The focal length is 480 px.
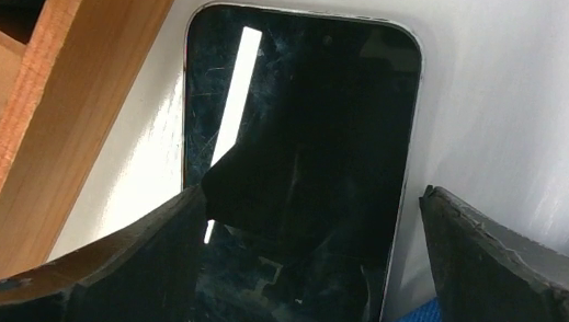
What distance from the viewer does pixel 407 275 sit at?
0.159m

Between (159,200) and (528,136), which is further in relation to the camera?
(159,200)

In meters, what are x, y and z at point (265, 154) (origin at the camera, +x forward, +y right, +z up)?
(0.151, -0.006, 0.002)

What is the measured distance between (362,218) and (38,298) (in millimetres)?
102

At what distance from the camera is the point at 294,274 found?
16.0cm

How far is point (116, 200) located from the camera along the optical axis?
17.0 centimetres

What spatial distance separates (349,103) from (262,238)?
0.053 m

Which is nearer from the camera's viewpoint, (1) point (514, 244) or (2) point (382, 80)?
(1) point (514, 244)

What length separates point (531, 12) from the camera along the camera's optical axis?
128 millimetres

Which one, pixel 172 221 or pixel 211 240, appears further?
pixel 211 240

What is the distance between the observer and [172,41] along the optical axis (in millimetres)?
149

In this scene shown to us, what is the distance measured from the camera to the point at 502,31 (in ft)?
0.429

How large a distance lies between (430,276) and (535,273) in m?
0.084

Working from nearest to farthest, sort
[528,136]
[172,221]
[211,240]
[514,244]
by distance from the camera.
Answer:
[514,244] < [172,221] < [528,136] < [211,240]

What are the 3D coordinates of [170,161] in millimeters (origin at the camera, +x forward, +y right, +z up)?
(162, -38, 0)

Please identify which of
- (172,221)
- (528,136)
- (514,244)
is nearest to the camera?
(514,244)

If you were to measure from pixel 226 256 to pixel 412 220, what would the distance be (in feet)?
0.208

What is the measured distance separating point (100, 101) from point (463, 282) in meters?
0.110

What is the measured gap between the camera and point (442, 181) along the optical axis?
14.8cm

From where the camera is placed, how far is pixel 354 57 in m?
0.137

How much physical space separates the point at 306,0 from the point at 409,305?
0.107 m

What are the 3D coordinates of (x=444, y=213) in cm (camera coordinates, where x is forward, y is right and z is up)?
(12.3, 4.2, -1.4)

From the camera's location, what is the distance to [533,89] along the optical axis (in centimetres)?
13.4
